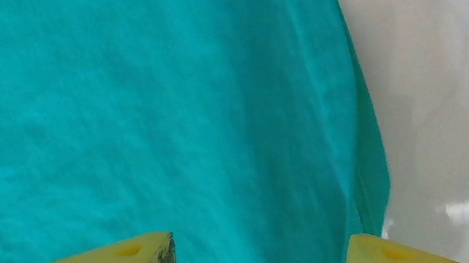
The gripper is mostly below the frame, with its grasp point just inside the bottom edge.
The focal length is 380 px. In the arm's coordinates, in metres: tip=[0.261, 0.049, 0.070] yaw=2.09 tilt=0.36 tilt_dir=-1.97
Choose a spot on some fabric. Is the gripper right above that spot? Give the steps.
Fabric: at (156, 74)
Where the gripper would land: (293, 174)
Offset right in the picture ≈ -0.055 m
Offset up in the picture ≈ 0.038 m
Picture right, in the arm's axes = (cos(yaw), sin(yaw)) = (cos(2.09), sin(2.09)) = (-0.496, 0.868)
Picture up, in the arm's axes = (-sin(yaw), cos(yaw)) = (-0.868, -0.496)
Move = offset right × picture right + offset up × picture up = -0.055 × (-0.496, 0.868) + 0.038 × (-0.868, -0.496) = (-0.006, -0.067) m
New position = tip + move = (0.261, 0.049) + (-0.006, -0.067) = (0.255, -0.018) m
Length of the move = √((-0.006)² + (-0.067)²) = 0.067 m
Lined up (within 0.02 m)? 0.067 ≥ 0.02, so no
